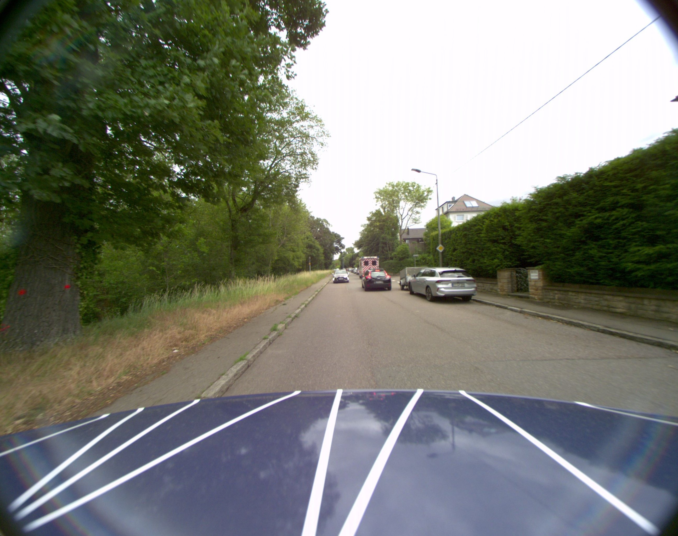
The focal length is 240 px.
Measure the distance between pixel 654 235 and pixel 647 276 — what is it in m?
1.11

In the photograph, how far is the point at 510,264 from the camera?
1025 cm

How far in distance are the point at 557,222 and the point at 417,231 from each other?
2663 inches

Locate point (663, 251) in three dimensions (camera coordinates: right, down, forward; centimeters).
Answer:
(712, -41, 525)

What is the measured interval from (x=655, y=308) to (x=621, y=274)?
38.4 inches

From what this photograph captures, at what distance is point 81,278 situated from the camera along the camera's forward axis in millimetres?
4955

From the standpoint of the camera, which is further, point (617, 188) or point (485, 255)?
point (485, 255)

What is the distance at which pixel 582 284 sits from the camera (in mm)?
7000

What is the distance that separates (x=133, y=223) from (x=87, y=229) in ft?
2.81

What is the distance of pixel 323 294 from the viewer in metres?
16.1

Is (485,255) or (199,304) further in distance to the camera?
(485,255)

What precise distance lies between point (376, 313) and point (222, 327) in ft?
16.5

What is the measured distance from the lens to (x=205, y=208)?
227 inches

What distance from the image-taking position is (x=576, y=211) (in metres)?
6.96

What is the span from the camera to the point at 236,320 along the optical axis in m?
7.05

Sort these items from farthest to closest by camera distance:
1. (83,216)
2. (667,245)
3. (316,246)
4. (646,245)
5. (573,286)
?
(316,246)
(573,286)
(646,245)
(667,245)
(83,216)

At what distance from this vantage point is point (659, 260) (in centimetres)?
524

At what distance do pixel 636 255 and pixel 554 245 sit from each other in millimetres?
2346

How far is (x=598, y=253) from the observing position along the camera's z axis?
6393mm

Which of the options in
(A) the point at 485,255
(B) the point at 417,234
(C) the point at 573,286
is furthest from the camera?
(B) the point at 417,234

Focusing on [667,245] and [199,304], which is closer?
[667,245]

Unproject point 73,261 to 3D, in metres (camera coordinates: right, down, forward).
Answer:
(-5.36, -0.19, 4.78)

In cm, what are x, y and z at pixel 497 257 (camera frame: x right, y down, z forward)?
(701, -57, 1064)
